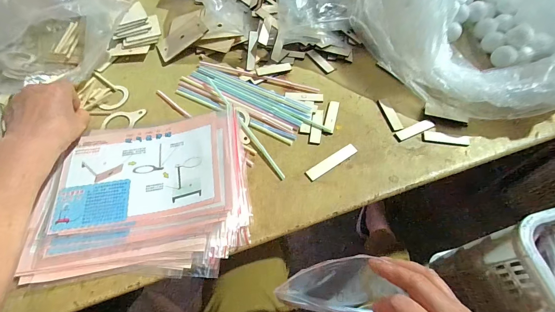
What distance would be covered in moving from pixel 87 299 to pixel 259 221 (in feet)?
0.67

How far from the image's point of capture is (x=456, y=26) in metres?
0.47

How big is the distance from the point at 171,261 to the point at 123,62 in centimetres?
35.8

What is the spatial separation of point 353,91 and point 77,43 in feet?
1.60

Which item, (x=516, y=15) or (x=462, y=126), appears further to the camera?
(x=516, y=15)

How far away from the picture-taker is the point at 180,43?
19.56 inches

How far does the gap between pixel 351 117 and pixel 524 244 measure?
12.25 inches

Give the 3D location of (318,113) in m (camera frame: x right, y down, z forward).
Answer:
(0.061, -0.063, 0.432)

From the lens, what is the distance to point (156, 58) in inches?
19.65

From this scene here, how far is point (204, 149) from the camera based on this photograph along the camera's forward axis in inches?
15.39

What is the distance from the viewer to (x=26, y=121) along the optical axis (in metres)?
0.33

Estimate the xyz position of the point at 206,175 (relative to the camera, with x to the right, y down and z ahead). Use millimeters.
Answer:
(-91, 25, 369)

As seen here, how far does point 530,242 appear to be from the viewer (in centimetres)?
41.8

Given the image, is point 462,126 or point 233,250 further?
point 462,126

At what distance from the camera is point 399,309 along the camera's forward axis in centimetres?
24.8

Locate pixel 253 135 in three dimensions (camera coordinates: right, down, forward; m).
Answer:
(-0.035, -0.030, 0.419)

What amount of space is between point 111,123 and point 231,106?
0.18m

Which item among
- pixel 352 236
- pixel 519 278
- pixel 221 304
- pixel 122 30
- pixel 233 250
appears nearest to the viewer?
pixel 233 250

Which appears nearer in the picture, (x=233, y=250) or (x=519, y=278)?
(x=233, y=250)

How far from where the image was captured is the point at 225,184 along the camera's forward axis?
35.6 centimetres

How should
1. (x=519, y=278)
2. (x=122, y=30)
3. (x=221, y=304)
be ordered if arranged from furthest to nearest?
1. (x=122, y=30)
2. (x=519, y=278)
3. (x=221, y=304)

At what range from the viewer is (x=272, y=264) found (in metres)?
0.43

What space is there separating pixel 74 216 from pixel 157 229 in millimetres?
107
